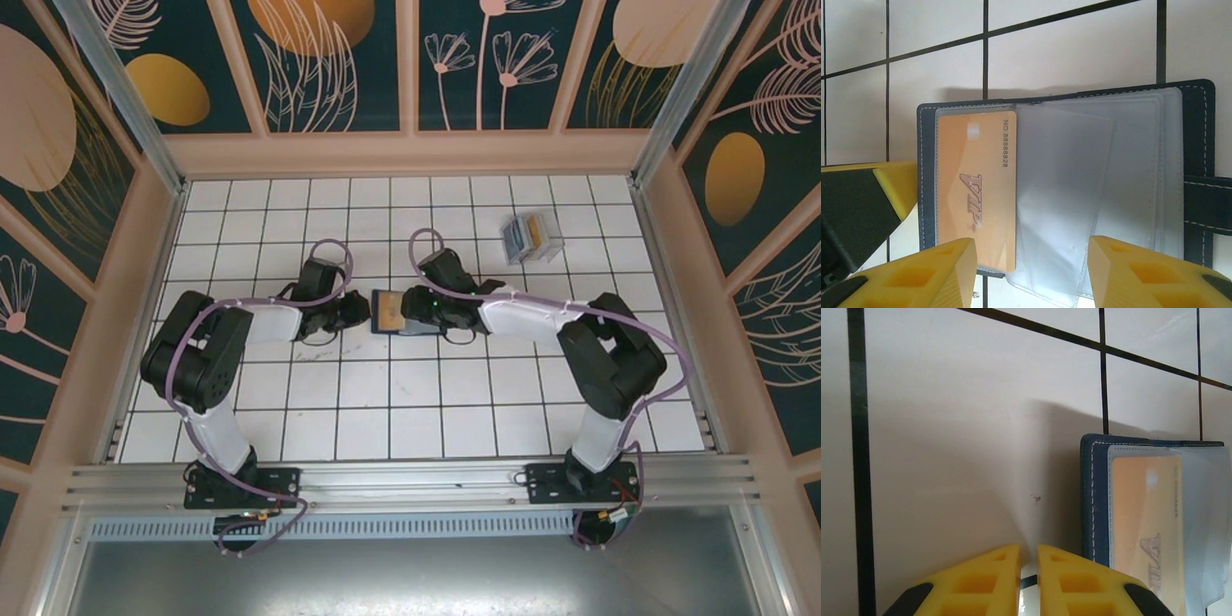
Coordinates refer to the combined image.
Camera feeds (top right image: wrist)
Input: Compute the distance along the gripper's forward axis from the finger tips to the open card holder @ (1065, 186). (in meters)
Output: 0.044 m more.
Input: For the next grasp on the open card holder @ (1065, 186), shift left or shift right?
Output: Right, that's it.
